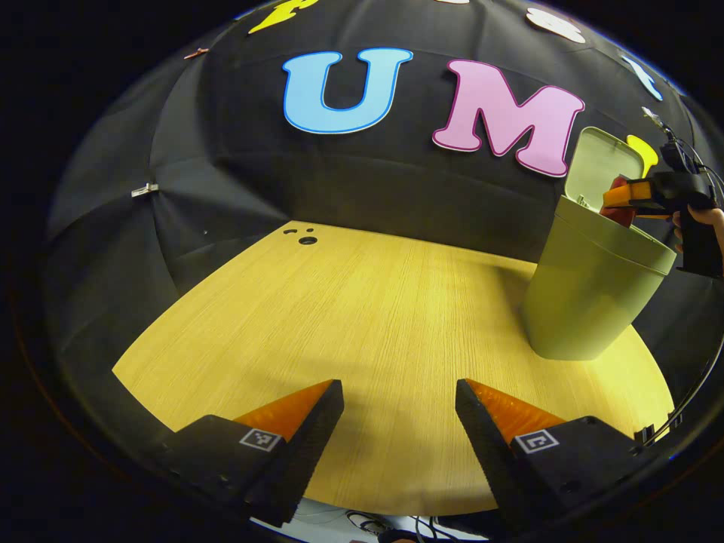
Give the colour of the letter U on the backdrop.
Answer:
Light blue
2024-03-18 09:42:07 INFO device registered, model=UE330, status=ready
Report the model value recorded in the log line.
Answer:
The model recorded in the log line is UE330.
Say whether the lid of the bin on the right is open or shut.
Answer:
The bin's lid is open.
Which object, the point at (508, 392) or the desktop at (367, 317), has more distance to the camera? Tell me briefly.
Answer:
That would be the desktop at (367, 317).
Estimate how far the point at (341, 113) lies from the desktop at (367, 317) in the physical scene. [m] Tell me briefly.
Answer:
Estimated: 0.543 m.
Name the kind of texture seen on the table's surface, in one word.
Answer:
Woodgrain
